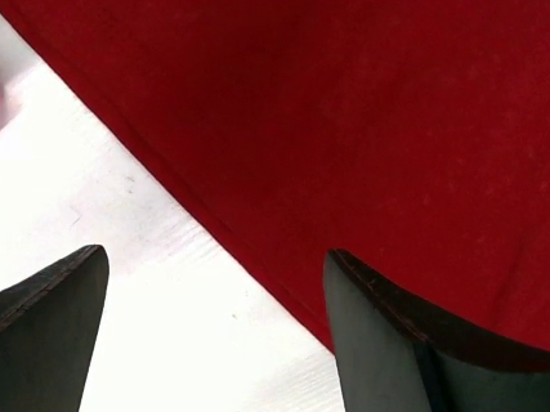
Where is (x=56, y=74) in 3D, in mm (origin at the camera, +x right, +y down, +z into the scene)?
(-87, -52, 192)

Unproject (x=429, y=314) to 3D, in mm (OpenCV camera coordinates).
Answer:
(28, 20, 95)

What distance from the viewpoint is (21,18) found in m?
0.182

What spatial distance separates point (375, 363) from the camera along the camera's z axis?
100 millimetres

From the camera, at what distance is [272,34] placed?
0.192 metres

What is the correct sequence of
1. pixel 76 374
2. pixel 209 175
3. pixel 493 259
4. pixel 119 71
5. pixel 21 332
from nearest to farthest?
pixel 21 332 → pixel 76 374 → pixel 119 71 → pixel 209 175 → pixel 493 259

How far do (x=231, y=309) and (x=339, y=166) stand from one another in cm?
8.6

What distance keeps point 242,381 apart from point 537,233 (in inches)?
6.19

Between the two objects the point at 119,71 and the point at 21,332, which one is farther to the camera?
the point at 119,71

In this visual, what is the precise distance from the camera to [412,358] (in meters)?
0.079

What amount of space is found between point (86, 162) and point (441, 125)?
5.83 inches

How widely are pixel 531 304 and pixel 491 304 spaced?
19mm

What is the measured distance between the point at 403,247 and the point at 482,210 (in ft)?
0.122

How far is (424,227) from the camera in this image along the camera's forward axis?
0.230m

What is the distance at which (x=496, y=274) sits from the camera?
24.2cm

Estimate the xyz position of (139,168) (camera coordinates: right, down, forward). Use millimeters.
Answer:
(-57, -16, 210)

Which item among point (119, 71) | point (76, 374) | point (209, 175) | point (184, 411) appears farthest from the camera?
point (184, 411)

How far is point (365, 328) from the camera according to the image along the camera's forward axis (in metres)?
0.107

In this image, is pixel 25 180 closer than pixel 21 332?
No

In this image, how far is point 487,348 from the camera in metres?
0.077

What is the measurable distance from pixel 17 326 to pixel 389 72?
16.4cm

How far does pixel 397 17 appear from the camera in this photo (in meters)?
0.193

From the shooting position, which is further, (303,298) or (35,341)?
(303,298)
